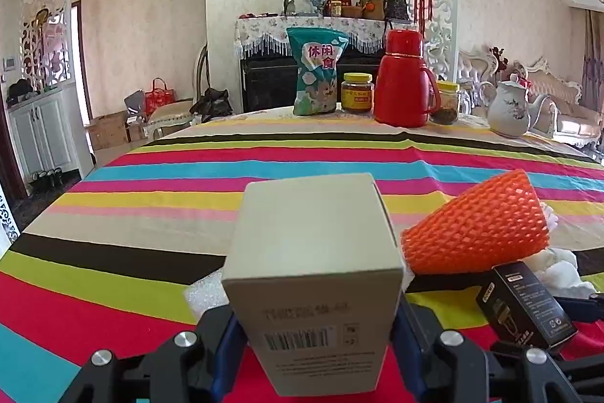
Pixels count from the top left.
**Question:** Looking at the picture, what's the actual width of the beige cardboard box (mm)? No need to be exact.
**Answer:** approximately 50 mm

